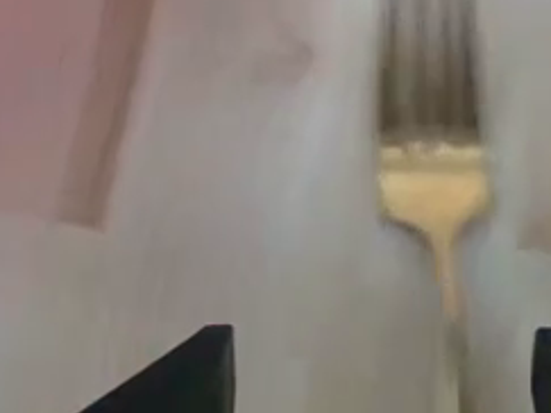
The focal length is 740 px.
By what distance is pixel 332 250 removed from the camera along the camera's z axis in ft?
0.516

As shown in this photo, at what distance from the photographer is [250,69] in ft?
0.540

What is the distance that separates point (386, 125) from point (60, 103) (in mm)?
72

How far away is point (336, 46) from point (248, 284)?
56 millimetres

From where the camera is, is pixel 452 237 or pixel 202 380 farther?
pixel 452 237

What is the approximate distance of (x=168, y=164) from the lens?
16.2 centimetres

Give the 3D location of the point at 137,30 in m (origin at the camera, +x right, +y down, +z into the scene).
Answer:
(-0.031, -0.039, 0.168)

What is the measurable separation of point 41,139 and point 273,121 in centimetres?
5.1

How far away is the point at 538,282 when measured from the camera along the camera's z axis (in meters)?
0.153

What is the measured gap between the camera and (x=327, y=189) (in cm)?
15.9

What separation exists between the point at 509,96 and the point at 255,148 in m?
0.057

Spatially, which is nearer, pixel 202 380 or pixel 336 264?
pixel 202 380

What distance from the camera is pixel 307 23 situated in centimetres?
16.6

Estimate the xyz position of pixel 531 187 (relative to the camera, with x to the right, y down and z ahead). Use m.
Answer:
(0.056, -0.004, 0.157)

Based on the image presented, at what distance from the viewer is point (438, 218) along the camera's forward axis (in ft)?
0.512

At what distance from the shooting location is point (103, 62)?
0.167m

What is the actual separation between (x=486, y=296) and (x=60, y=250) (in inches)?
3.61

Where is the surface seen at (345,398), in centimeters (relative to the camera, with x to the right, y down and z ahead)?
(1.5, 4.0, 15.2)

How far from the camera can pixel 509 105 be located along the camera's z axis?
0.160 metres

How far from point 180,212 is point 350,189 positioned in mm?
37
